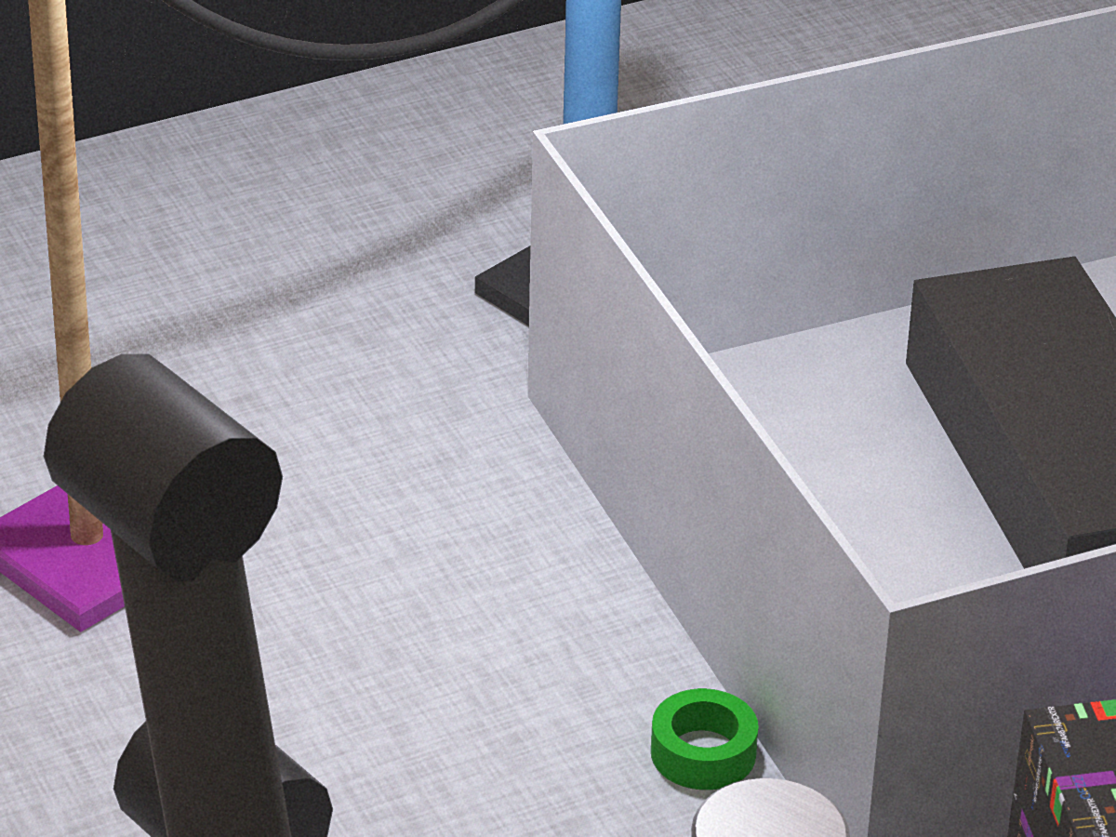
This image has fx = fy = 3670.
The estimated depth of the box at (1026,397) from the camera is 6 feet.
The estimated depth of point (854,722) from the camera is 5 feet.
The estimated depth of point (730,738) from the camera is 6 feet.
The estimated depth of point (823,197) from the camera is 6 feet.
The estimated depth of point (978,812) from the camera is 6 feet.
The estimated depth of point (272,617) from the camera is 6 feet.
